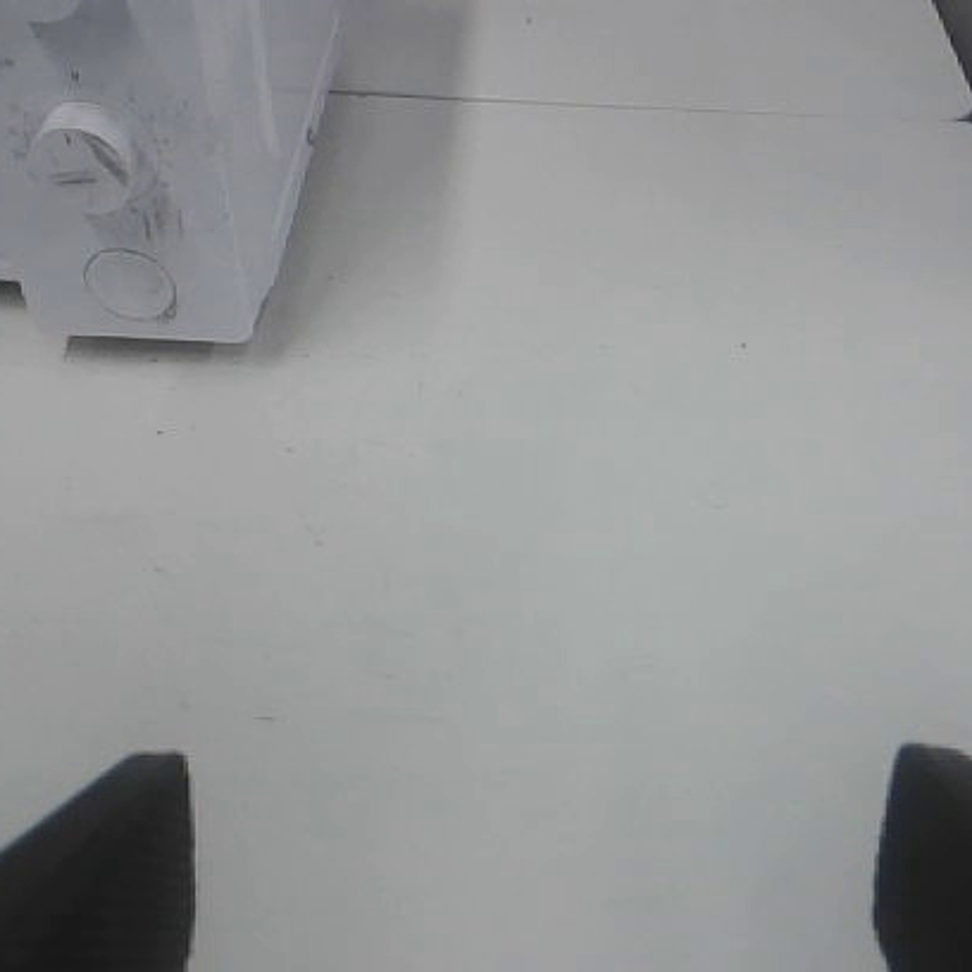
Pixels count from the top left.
Query: what correction lines the end effector up with the white microwave at x=91, y=153? horizontal and vertical
Use meters. Digits only. Count right and up as positive.
Result: (-0.153, 0.044)
Query: In the approach direction, what's the distance between the fingertips and the white microwave at x=91, y=153 in meters? Digits only.
Result: 0.354
Query: How far should you strafe to line up with the round button at x=134, y=287 in meters? Digits only. Use signs: + is right.
Result: -0.159
